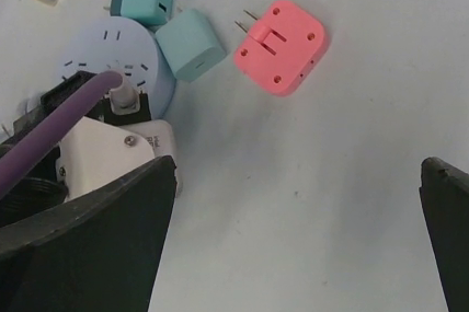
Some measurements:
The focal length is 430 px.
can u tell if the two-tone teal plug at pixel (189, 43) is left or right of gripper left
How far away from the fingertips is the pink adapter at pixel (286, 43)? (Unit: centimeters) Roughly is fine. 18
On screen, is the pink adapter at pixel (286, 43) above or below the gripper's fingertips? above
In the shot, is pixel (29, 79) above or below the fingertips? above
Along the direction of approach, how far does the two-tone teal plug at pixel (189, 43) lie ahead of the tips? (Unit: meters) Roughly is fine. 0.17
